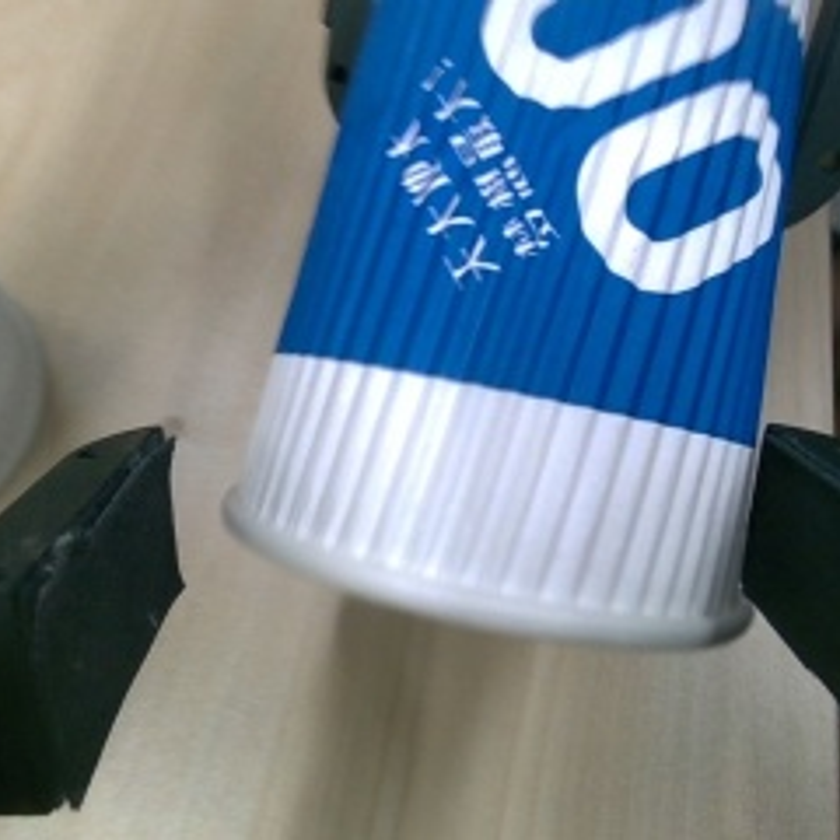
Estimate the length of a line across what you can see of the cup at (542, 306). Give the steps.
Real size ~ 5.6 cm
Opposite edges: (298, 284), (769, 328)
Apparent size = sqrt((769 - 298)**2 + (328 - 284)**2) = 473 px
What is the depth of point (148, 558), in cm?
9.0
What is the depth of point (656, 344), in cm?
8.1
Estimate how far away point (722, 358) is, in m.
0.08
